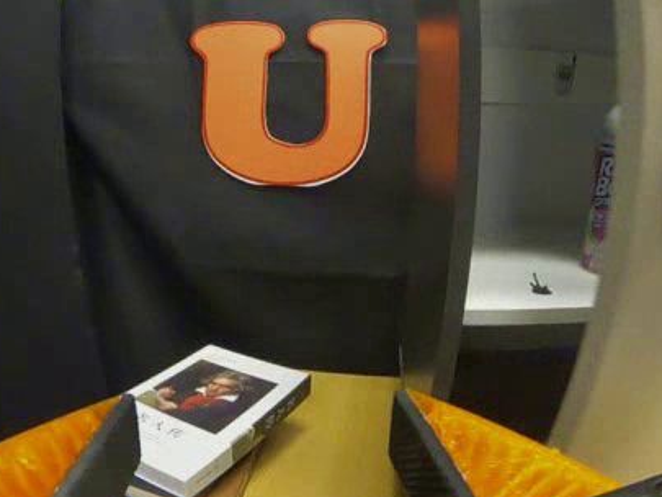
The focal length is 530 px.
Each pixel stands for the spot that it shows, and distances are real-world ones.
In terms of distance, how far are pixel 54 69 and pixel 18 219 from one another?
281mm

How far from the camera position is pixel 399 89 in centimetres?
71.6

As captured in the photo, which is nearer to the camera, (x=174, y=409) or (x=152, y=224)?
(x=174, y=409)

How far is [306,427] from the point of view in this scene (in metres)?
0.690

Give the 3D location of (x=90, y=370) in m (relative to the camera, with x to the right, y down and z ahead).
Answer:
(-0.440, 0.274, 0.886)

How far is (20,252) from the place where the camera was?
0.725m

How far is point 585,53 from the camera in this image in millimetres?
539

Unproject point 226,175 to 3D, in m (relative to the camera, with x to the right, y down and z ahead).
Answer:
(-0.159, -0.124, 0.775)

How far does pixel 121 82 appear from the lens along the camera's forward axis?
745mm

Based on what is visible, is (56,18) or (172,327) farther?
(172,327)

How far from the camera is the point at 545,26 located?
536 mm

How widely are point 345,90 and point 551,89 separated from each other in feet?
0.981

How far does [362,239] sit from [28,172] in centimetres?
53.2

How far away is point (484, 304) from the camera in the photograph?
0.391m

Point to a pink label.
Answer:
(599,193)

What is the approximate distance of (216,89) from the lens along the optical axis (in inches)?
29.15

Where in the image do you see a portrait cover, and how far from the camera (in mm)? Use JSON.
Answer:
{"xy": [211, 417], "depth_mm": 547}

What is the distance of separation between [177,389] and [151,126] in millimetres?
457

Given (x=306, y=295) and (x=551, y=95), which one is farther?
(x=306, y=295)

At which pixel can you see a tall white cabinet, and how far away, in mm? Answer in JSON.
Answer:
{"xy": [518, 301], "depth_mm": 394}
